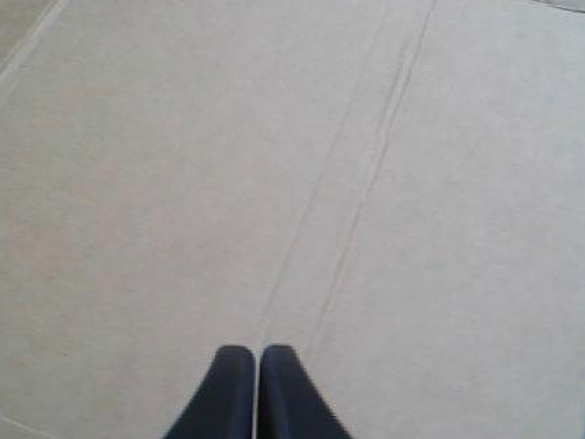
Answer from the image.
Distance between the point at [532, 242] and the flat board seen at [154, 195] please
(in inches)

6.1in

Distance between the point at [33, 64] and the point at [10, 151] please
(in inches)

2.0in

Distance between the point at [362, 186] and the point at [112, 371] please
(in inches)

5.0in

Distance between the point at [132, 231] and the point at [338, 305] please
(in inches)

3.5in

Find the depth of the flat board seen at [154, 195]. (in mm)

280mm

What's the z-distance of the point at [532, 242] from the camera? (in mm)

279mm

